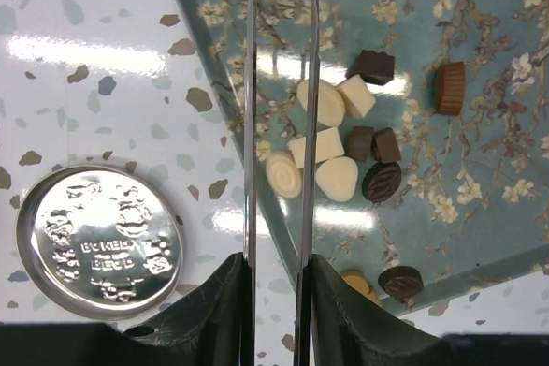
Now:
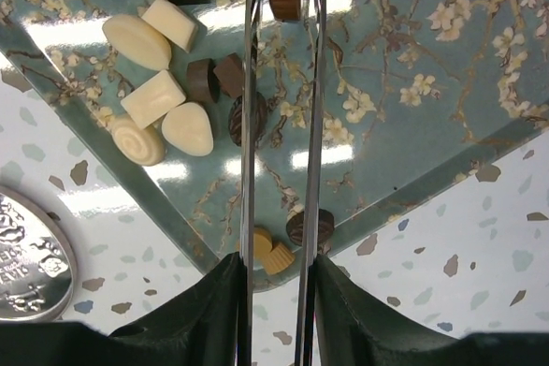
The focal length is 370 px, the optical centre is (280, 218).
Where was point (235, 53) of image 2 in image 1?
[390, 128]
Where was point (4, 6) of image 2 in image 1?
[218, 45]
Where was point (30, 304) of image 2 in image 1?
[120, 295]
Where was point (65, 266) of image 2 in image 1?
[169, 266]
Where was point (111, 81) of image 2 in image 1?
[279, 123]
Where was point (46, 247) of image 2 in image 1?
[159, 246]
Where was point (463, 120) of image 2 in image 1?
[546, 222]
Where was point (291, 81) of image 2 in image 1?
[424, 160]
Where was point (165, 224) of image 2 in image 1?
[282, 250]
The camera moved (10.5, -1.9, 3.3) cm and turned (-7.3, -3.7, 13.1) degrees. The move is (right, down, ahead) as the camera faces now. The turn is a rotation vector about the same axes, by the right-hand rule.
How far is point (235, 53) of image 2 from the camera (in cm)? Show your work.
In image 1: (390, 128)
Lens distortion: small
With the camera's turn undone = (390, 128) rotated by (7.3, 3.7, -13.1) degrees = (391, 47)
Shift in x = 391 − 235 = 156 px
Pixels from centre = 391 − 280 = 111 px
Depth = (focal length × move right − pixels from centre × move ahead) / shift = (370 × 10.5 − 111 × 3.3) / 156 = (3885 − 366.3) / 156 = 3518.7 / 156 = 22.6 cm
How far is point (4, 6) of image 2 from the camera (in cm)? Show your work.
In image 1: (218, 45)
Lens distortion: small
With the camera's turn undone = (218, 45) rotated by (7.3, 3.7, -13.1) degrees = (194, 4)
Shift in x = 194 − 4 = 190 px
Pixels from centre = 194 − 280 = -86 px
Depth = (focal length × move right − pixels from centre × move ahead) / shift = (370 × 10.5 − (-86) × 3.3) / 190 = (3885 − (-283.8)) / 190 = 4168.8 / 190 = 21.9 cm
